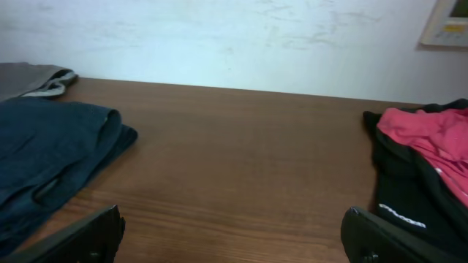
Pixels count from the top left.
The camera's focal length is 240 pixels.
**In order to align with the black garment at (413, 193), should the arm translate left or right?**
In the photo, the black garment at (413, 193) is found to the right of the gripper.

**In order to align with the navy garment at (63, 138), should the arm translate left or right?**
In the photo, the navy garment at (63, 138) is found to the left of the gripper.

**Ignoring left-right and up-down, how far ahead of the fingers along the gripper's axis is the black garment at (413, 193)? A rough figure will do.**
The approach-axis offset between the TCP and the black garment at (413, 193) is 0.19 m.

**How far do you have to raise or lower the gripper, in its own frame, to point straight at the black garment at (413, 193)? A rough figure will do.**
The TCP, moving up or down in the end effector's frame to center on the black garment at (413, 193), needs to go 0.14 m down.

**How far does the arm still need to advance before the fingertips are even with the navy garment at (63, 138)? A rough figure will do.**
Along the gripper's pointing direction, the navy garment at (63, 138) lies ahead of the fingertips by 0.25 m.

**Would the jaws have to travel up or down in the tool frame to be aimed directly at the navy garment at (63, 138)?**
In the tool frame, pointing straight at the navy garment at (63, 138) requires the gripper to move down.

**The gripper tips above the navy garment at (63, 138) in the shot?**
No.

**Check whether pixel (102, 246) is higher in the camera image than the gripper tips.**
No.

